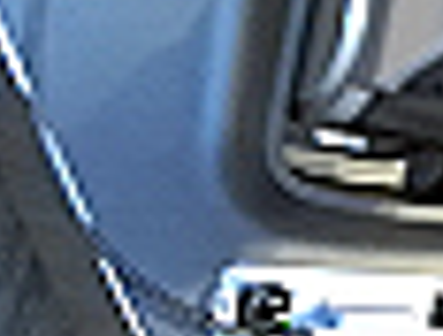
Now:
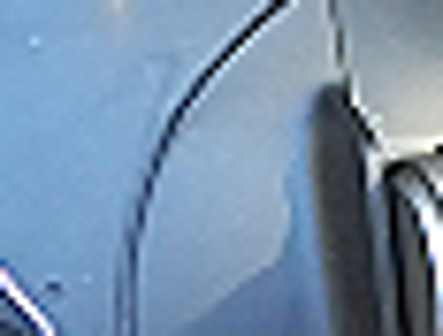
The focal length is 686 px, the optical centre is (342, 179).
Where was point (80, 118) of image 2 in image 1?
out of view
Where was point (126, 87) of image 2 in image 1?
out of view
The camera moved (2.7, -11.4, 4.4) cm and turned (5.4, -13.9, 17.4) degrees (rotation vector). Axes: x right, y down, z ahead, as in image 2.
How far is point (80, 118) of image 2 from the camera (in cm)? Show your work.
In image 1: out of view, so can't triangulate
Estimated depth ≈ 38.7 cm
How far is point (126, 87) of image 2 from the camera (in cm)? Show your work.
In image 1: out of view, so can't triangulate
Estimated depth ≈ 39.7 cm
